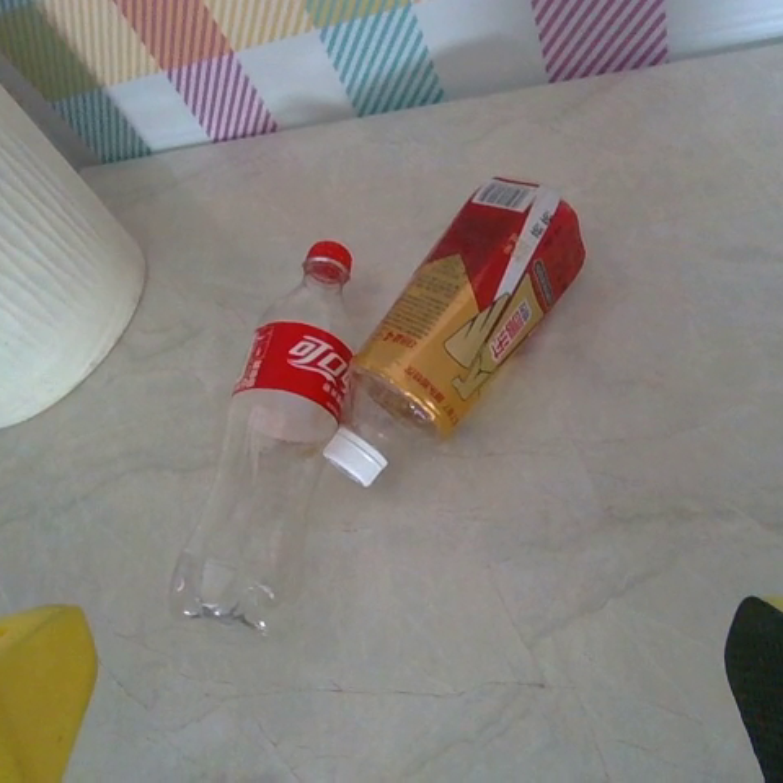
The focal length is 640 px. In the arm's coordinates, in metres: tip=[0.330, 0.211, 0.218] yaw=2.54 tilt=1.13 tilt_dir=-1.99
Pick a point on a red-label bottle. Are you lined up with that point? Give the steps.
Red-label bottle: pixel (278, 441)
Going straight down, the gripper lands at: (598, 775)
Offset right in the picture ≈ -0.132 m
Offset up in the picture ≈ 0.153 m
Picture right, in the arm's axes = (cos(yaw), sin(yaw)) = (cos(2.54), sin(2.54)) = (-0.824, 0.566)
Picture up, in the arm's axes = (-sin(yaw), cos(yaw)) = (-0.566, -0.824)
Move = offset right × picture right + offset up × picture up = -0.132 × (-0.824, 0.566) + 0.153 × (-0.566, -0.824) = (0.022, -0.201) m
Target = tip + move = (0.330, 0.211) + (0.022, -0.201) = (0.352, 0.010) m
Distance to move = √(0.022² + (-0.201)²) = 0.202 m
Lined up (within 0.02 m)? 0.202 ≥ 0.02, so no
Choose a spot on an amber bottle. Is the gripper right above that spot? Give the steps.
Amber bottle: pixel (464, 327)
Going straight down, the gripper lands at: (598, 775)
Offset right in the picture ≈ -0.024 m
Offset up in the picture ≈ 0.189 m
Picture right, in the arm's axes = (cos(yaw), sin(yaw)) = (cos(2.54), sin(2.54)) = (-0.824, 0.566)
Picture up, in the arm's axes = (-sin(yaw), cos(yaw)) = (-0.566, -0.824)
Move = offset right × picture right + offset up × picture up = -0.024 × (-0.824, 0.566) + 0.189 × (-0.566, -0.824) = (-0.087, -0.169) m
Target = tip + move = (0.330, 0.211) + (-0.087, -0.169) = (0.243, 0.042) m
Distance to move = √((-0.087)² + (-0.169)²) = 0.190 m
Lined up (within 0.02 m)? 0.190 ≥ 0.02, so no
